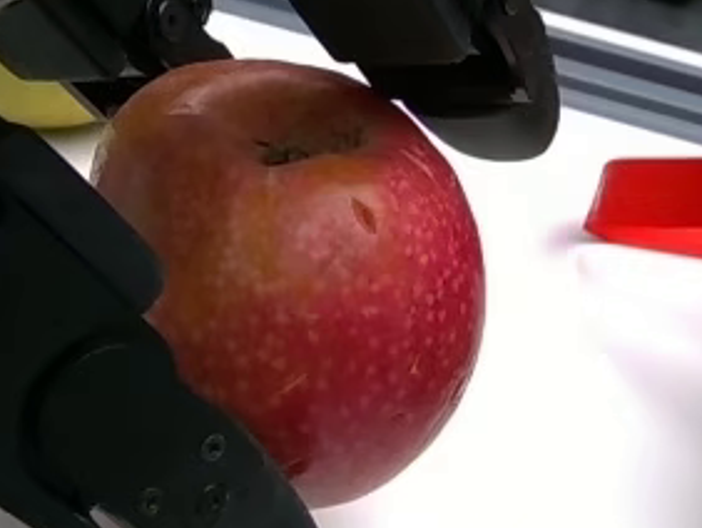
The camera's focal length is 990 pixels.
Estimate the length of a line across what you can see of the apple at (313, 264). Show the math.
Real size ≈ 6.5 cm
Opposite edges: (142, 90), (454, 408)
Size in pixels = sqrt((454 - 142)^2 + (408 - 90)^2) = 445 px
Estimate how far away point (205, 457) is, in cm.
10.3
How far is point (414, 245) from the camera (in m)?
0.135
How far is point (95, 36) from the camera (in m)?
0.154
